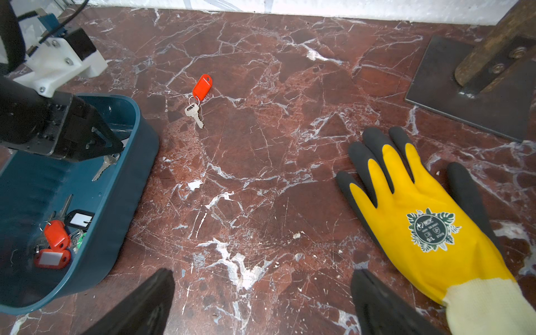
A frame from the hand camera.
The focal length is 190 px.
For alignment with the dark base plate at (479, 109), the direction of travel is right.
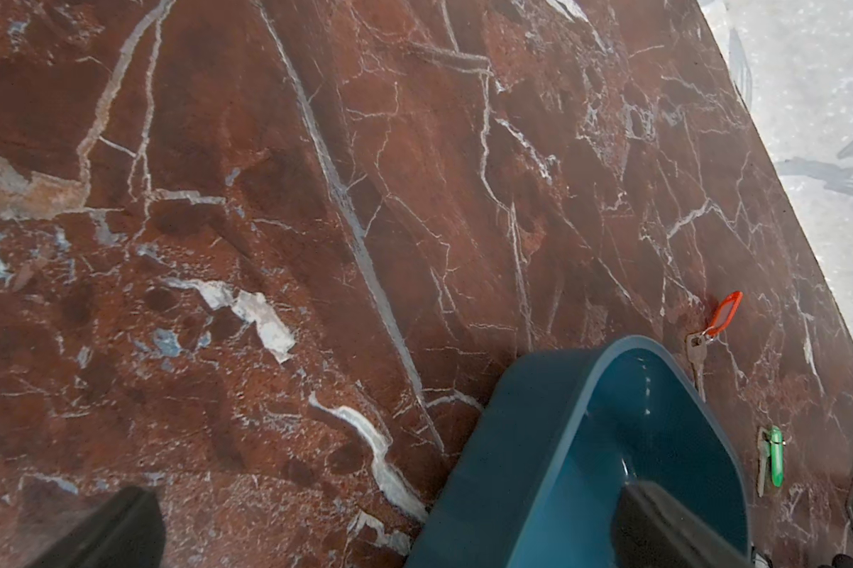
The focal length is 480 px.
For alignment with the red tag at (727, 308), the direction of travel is right.
